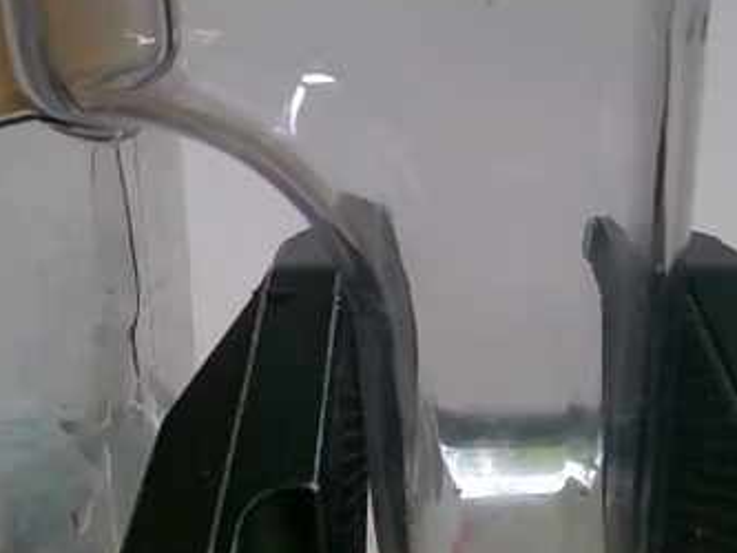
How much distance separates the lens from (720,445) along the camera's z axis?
68mm

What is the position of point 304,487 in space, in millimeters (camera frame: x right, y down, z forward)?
(-4, 15, 62)

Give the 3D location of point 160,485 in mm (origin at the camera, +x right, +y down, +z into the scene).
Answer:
(-15, 15, 62)

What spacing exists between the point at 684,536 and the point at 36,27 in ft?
0.255

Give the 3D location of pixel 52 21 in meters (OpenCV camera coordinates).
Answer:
(-0.033, -0.026, 0.087)

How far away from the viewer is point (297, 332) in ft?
0.236

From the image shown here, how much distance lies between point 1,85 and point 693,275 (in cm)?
7.0

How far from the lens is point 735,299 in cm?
7.5

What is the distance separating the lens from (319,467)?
0.064 metres

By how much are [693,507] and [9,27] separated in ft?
0.256

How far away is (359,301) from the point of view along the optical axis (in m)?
0.082

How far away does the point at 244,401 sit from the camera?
0.067 m

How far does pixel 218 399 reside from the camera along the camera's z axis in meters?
0.067

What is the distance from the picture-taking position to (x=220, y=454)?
0.063m

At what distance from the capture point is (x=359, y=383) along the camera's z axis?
0.082m
